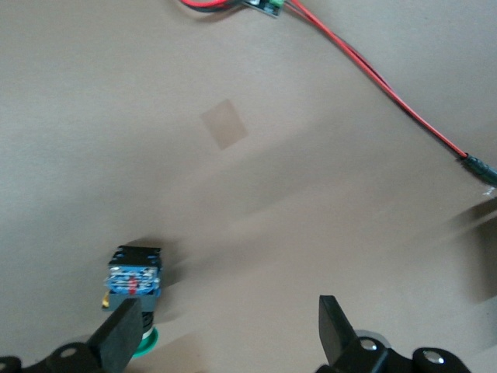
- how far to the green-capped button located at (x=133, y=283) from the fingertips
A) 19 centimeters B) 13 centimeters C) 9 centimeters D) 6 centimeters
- C
